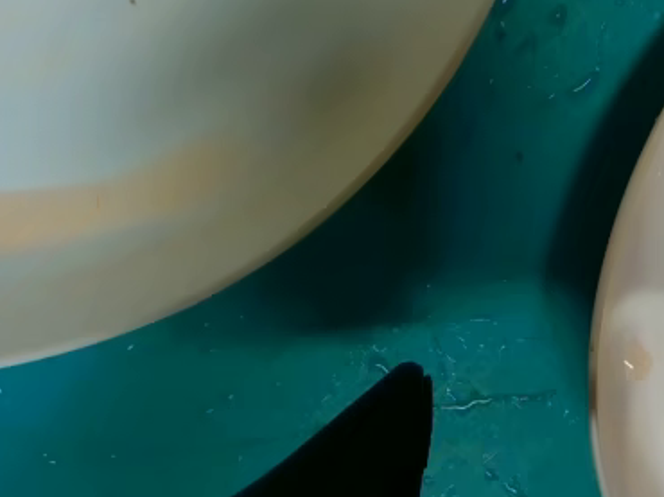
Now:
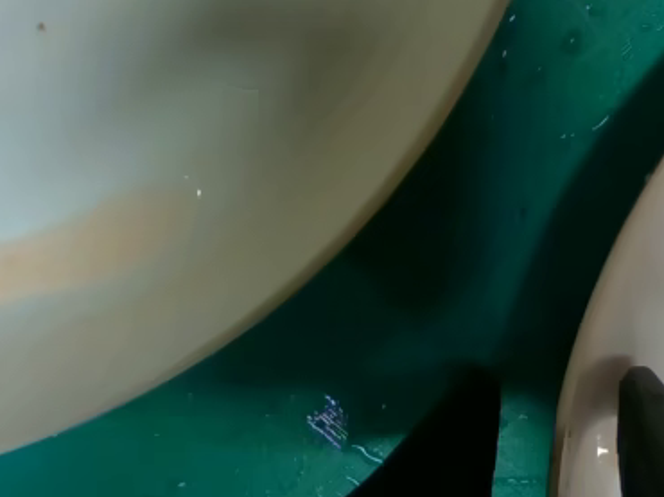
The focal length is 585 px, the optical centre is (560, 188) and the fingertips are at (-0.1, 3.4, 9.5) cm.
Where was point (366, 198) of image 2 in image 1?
[389, 141]
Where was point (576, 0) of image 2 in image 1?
out of view
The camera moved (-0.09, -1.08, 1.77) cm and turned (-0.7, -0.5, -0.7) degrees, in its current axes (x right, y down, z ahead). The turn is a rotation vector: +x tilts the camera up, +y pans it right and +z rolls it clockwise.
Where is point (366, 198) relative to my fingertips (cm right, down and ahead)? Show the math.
Same point in image 1: (389, 141)
Lens distortion: small
With the camera's turn undone = (389, 141) rotated by (0.7, 0.5, 0.7) degrees = (395, 132)
Shift in y = 132 − 198 = -66 px
Pixels from centre = 132 − 188 = -56 px
Depth = (focal length × move down − pixels from centre × move ahead) ÷ shift = (585 × (-1.08) − (-56) × 1.77) ÷ (-66) = (-631.8 − (-99.12)) ÷ (-66) = -532.68 ÷ (-66) = 8.1 cm
Right of the camera = (x − centre x) × depth ÷ focal length = (366 − 560) × 8.1 ÷ 585 = -2.7 cm
Down from the camera = (y − centre y) × depth ÷ focal length = (198 − 188) × 8.1 ÷ 585 = 0.1 cm
Offset = (right, down, depth) − fingertips = (-2.7, 0.1, 8.1) − (-0.1, 3.4, 9.5) = (-2.6, -3.3, -1.4) cm
Would closing now pinch that exact spot? no
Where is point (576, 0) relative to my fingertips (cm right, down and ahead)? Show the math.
Same point in image 1: out of view, so can't triangulate
Estimated depth ≈ 8.8 cm
Right of the camera = (x − centre x) × depth ÷ focal length = (576 − 560) × 8.8 ÷ 585 = 0.2 cm
Down from the camera = (y − centre y) × depth ÷ focal length = (0 − 188) × 8.8 ÷ 585 = -2.8 cm
Offset = (right, down, depth) − fingertips = (0.2, -2.8, 8.8) − (-0.1, 3.4, 9.5) = (0.3, -6.2, -0.7) cm
Would closing now pinch that exact spot? no
